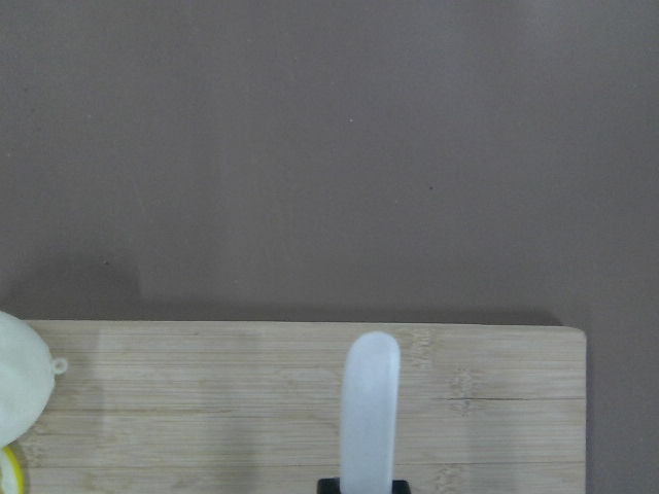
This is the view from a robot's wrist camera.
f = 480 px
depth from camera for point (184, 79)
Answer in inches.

9.4 inches

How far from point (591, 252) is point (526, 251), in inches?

1.4 inches

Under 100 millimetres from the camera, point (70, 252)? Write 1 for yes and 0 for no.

0

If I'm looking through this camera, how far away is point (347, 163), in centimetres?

24.5 centimetres

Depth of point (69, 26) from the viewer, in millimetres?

236 millimetres

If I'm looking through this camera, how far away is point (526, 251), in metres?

0.252 metres

